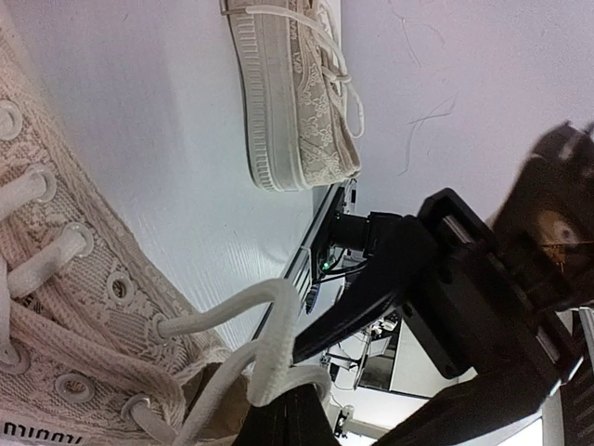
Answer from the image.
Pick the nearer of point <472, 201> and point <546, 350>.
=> Of the two, point <472, 201> and point <546, 350>, the one nearest the camera is point <546, 350>.
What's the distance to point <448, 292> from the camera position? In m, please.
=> In camera coordinates, point <448, 292> has a depth of 0.117 meters.
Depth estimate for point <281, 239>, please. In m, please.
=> The distance between the lens and point <281, 239> is 0.385 meters.
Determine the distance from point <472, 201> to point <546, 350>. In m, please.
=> The segment joining point <472, 201> and point <546, 350> has a length of 0.636 meters.
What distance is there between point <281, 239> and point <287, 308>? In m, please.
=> distance from point <281, 239> to point <287, 308> is roughly 0.304 meters
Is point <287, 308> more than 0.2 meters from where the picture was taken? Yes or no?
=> no
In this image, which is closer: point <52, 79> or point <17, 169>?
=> Between point <17, 169> and point <52, 79>, the nearer to the camera turns out to be point <17, 169>.
